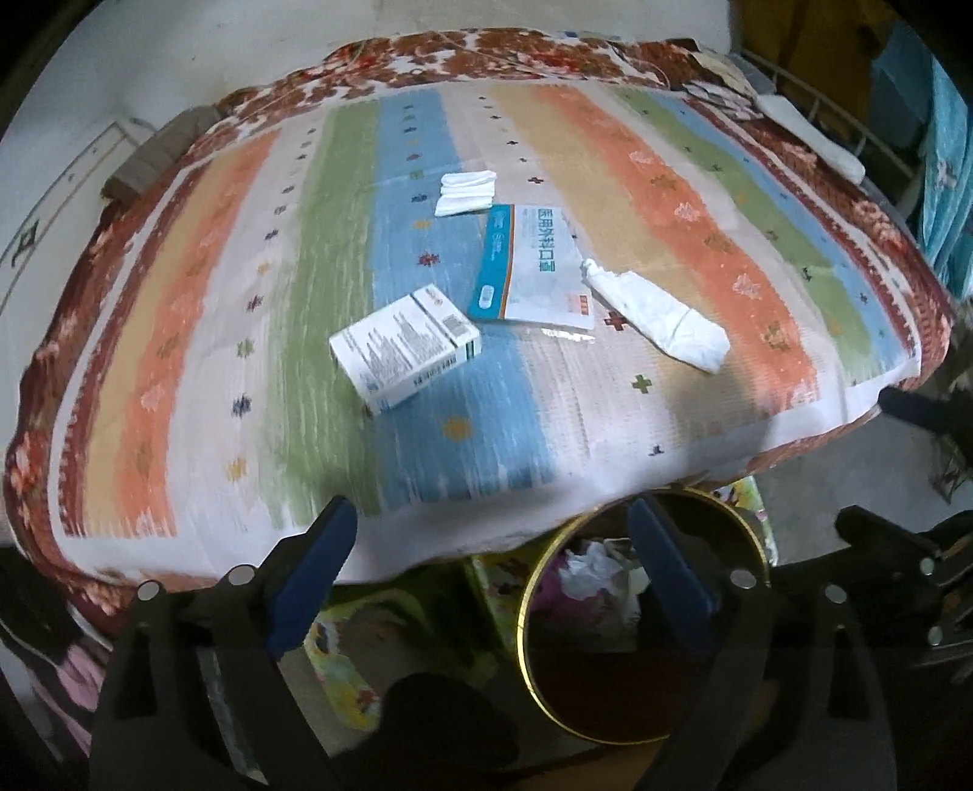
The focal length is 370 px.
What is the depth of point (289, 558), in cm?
7.6
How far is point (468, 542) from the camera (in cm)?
26.3
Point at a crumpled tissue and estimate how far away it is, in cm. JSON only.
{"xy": [660, 320], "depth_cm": 28.7}
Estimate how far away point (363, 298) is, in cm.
31.8
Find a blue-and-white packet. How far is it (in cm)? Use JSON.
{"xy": [536, 268], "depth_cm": 32.5}
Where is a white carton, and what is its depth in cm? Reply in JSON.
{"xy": [405, 350], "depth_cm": 26.2}
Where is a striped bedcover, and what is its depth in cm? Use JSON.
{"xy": [244, 305], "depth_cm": 32.1}
